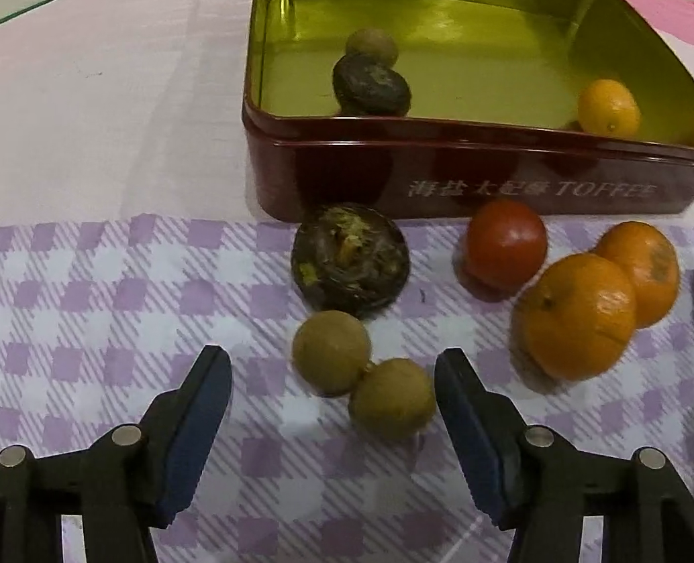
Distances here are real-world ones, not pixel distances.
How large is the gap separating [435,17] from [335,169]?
0.559ft

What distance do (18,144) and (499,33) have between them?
29.4 centimetres

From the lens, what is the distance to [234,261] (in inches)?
5.65

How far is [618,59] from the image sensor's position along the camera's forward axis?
209mm

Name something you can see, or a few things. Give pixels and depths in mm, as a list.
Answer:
- red tomato [507, 244]: 128 mm
- dark fruit [370, 82]: 153 mm
- small brown fruit [372, 45]: 168 mm
- dark red toffee tin [497, 189]: 141 mm

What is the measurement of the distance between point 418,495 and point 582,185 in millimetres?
129

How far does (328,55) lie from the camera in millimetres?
193

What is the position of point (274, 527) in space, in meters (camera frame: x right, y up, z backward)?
(-0.021, -0.077, -0.110)

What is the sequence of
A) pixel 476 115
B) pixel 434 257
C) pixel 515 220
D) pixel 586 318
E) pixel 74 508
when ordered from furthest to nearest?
pixel 476 115 → pixel 434 257 → pixel 515 220 → pixel 586 318 → pixel 74 508

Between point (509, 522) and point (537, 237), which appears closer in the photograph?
point (509, 522)

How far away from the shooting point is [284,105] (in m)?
0.18

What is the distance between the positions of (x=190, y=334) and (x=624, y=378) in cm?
16.6

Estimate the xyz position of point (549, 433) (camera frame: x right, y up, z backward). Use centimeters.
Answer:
(4.3, -3.3, -7.7)

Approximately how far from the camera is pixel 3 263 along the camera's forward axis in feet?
0.44

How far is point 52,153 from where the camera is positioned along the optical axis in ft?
0.52

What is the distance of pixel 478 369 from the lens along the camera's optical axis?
0.14 m

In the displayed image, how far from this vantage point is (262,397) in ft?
0.41

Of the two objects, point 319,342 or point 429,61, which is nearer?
point 319,342
